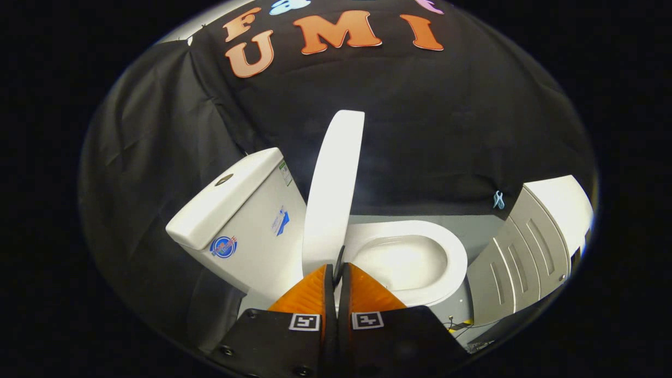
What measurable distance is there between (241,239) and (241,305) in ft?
2.952

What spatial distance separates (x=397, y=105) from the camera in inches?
31.54

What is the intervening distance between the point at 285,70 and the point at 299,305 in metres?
1.099

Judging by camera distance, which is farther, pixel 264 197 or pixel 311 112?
pixel 311 112

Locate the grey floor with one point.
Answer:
[459,300]

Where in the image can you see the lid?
(331, 182)

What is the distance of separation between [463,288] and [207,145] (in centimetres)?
185.2

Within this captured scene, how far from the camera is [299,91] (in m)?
0.830

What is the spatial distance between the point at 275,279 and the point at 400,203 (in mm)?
1142

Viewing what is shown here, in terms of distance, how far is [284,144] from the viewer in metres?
1.124

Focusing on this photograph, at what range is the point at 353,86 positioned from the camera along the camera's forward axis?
0.769m

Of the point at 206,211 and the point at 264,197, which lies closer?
the point at 206,211

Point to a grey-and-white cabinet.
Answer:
[533,248]

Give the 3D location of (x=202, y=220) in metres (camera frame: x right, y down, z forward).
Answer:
(-0.222, 0.059, 0.223)

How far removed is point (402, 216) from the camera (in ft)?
4.543

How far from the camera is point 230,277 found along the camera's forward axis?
0.907ft

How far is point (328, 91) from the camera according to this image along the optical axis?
0.811m

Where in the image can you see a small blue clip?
[498,199]

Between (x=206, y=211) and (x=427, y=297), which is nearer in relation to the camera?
(x=206, y=211)

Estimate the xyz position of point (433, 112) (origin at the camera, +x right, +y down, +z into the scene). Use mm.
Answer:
(539, -488, 775)

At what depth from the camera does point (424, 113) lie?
794 millimetres
